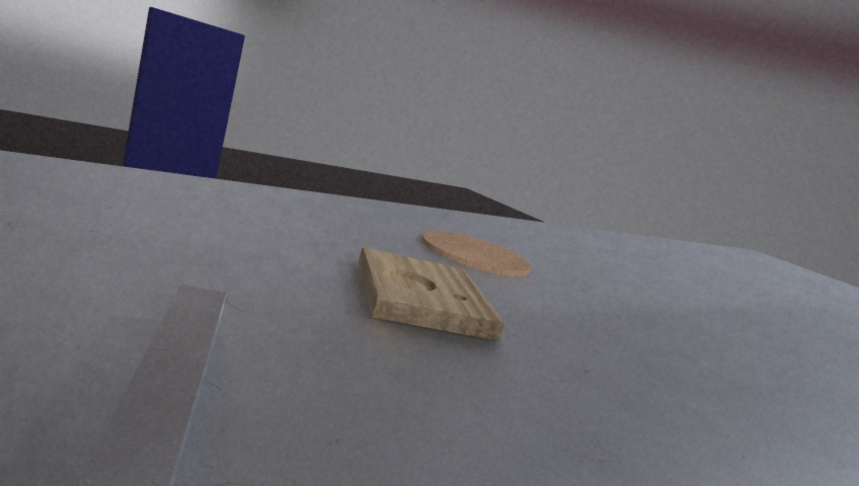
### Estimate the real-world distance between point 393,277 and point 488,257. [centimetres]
About 14.2 centimetres.

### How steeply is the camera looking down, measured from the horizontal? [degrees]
About 13°.

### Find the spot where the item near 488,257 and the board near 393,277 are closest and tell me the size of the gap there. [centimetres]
About 5.2 centimetres.

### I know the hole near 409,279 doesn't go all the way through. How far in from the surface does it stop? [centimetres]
About 0.3 centimetres.

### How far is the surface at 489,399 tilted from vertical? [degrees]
About 90°.

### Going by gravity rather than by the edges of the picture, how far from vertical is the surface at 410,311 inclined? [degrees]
About 0°.

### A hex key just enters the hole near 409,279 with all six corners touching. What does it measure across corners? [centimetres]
About 3.0 centimetres.

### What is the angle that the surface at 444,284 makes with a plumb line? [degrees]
About 90°.

